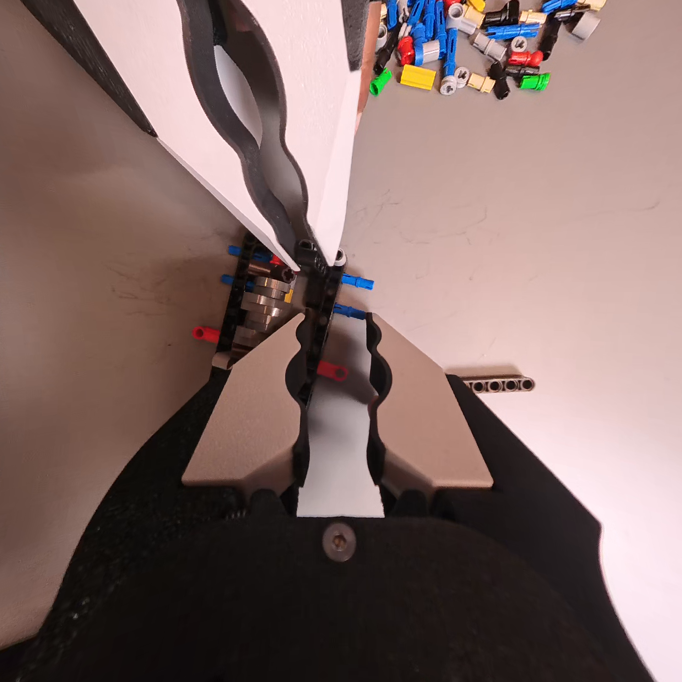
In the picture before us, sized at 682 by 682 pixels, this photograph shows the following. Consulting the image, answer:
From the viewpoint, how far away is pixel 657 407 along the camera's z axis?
14.9cm

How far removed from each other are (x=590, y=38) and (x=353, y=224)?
14.5 centimetres

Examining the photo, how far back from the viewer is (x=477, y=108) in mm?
147

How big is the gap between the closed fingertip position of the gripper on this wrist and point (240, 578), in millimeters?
120

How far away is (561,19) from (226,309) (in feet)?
0.726

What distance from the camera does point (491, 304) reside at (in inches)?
5.99

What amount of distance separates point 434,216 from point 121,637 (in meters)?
0.174

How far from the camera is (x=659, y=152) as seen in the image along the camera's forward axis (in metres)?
0.142

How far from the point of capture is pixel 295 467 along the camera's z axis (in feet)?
0.237

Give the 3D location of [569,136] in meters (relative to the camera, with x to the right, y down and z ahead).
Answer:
(0.116, -0.103, 0.145)

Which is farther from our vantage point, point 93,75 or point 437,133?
point 437,133

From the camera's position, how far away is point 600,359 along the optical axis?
14.9 centimetres

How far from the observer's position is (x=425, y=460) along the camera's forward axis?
0.067m

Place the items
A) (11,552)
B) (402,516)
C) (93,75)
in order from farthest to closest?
(11,552) → (93,75) → (402,516)

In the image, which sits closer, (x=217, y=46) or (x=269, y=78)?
(x=217, y=46)

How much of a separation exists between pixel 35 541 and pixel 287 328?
8.67 inches

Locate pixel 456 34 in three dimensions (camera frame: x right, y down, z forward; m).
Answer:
(0.059, -0.156, 0.145)

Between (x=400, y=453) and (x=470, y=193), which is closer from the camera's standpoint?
(x=400, y=453)

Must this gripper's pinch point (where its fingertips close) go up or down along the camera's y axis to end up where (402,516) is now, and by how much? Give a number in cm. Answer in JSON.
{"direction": "down", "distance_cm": 4.9}

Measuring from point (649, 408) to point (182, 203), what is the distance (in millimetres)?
274

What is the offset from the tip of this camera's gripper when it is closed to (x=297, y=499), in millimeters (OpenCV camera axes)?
(-25, 106, 12)

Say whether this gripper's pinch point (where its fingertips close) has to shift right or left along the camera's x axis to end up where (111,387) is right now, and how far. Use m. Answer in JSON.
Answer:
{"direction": "left", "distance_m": 0.136}

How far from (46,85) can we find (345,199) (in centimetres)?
20.1

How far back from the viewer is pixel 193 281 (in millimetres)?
163

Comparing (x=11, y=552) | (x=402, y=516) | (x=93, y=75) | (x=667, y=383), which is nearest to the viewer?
(x=402, y=516)

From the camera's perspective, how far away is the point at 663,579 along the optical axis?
15.3 centimetres

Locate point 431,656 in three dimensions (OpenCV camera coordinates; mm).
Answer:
(12, 42, 38)
